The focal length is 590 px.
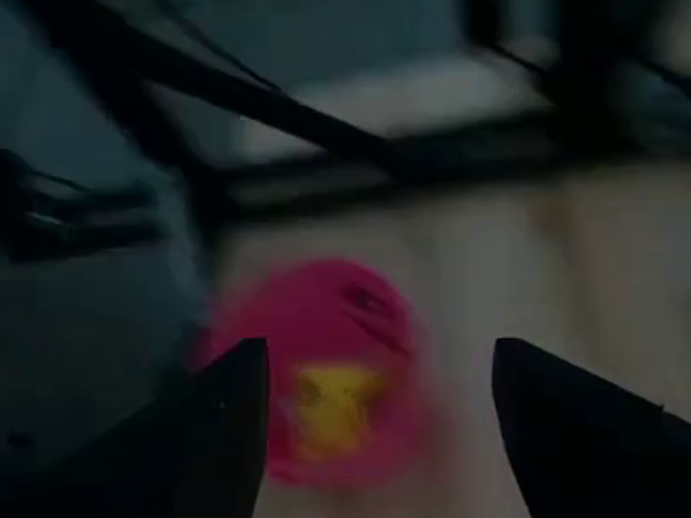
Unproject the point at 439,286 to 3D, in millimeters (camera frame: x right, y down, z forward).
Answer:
(81, 24, 513)

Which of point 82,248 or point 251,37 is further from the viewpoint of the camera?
point 251,37

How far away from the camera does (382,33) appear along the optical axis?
2.122 meters

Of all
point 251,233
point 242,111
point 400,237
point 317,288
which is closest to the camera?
point 317,288

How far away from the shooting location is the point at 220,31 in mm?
2504

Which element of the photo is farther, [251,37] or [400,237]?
[251,37]

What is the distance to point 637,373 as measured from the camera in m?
0.422

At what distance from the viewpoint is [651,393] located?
1.349ft

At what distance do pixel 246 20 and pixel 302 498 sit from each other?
2.386 metres

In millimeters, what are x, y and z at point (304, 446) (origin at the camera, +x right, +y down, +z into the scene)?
(-30, 135, 424)

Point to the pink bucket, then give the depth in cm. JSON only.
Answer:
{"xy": [328, 377], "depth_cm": 43.8}

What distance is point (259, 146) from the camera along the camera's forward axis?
2.192 feet

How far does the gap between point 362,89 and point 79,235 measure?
1.211ft

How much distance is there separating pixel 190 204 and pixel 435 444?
31.4 centimetres

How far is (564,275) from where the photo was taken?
18.95 inches

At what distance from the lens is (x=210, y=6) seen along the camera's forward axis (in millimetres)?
2653

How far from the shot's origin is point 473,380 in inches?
17.97

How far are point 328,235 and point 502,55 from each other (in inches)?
10.90
